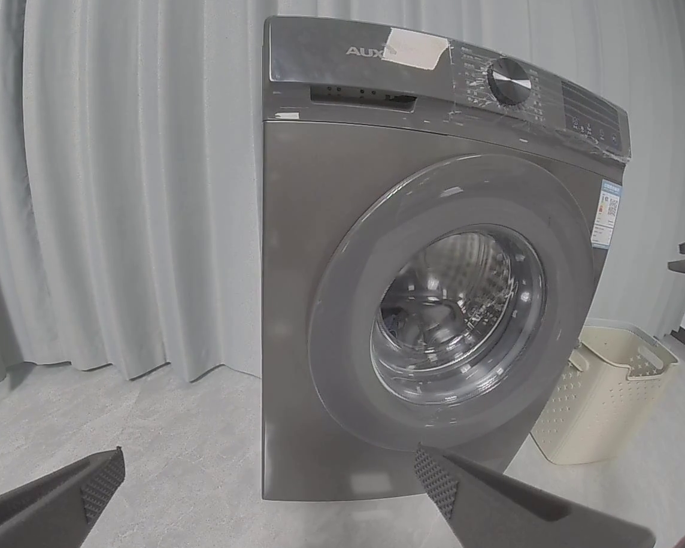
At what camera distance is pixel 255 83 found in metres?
0.69

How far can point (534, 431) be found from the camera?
844 millimetres

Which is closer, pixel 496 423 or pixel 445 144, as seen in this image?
pixel 445 144

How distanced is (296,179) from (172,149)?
21.00 inches

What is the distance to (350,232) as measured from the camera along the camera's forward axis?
1.170ft

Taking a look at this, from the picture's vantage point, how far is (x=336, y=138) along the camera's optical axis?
13.37 inches

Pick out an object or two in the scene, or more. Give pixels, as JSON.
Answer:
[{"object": "basket", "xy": [606, 394]}, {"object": "machine", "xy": [430, 291]}]

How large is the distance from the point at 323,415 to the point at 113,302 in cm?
69.6

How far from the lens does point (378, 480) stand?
1.904ft

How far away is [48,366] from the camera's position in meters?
0.77

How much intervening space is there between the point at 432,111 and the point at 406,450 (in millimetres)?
556

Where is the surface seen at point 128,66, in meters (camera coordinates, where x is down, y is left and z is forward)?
(-0.574, 0.527, 0.609)

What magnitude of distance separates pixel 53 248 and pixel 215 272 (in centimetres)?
50.6

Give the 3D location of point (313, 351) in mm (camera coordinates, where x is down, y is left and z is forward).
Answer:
(100, 35, 394)

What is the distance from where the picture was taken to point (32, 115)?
0.52 m

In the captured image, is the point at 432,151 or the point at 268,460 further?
the point at 268,460

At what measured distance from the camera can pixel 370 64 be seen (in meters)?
0.31

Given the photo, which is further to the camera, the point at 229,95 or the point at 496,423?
the point at 229,95
